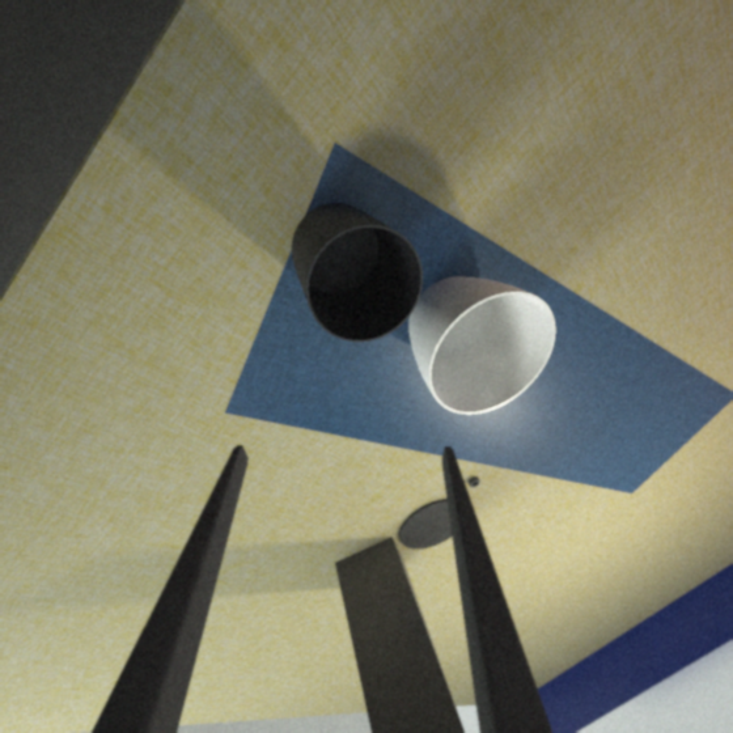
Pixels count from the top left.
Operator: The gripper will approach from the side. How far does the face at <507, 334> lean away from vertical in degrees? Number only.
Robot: 13
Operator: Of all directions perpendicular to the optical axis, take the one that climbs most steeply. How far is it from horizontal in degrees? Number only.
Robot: 36
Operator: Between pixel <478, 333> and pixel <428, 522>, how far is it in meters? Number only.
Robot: 0.283
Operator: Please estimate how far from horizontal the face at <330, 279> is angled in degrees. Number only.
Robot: 0
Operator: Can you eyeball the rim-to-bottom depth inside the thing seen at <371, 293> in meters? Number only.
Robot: 0.075
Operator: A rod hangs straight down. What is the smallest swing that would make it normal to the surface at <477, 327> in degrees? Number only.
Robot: 1
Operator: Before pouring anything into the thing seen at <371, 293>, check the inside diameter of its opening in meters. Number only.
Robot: 0.063
